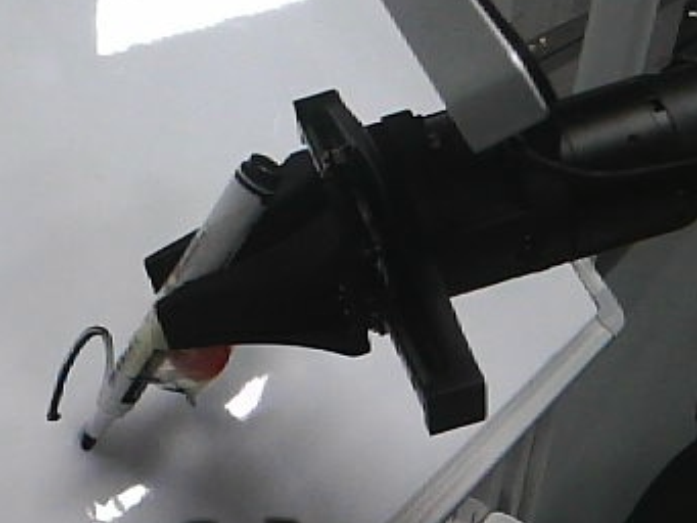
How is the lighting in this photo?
Bright light reflects off the glossy white surface, while the gripper looks very dark.

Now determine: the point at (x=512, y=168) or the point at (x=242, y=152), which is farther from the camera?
The point at (x=242, y=152)

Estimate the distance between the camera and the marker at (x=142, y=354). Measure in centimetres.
About 35.2cm

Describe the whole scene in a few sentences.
A black robotic gripper reaches in from the right and holds a white marker at an angle, with its dark tip against a glossy white board. A short curved dark line is on the board near the tip, and something red shows behind the marker. The board has a pale frame along its edge at the lower right.

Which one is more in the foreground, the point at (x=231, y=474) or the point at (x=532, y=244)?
The point at (x=532, y=244)

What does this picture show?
It shows a black robotic gripper holding a marker against a white board.

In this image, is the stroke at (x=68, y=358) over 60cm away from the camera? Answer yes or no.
No

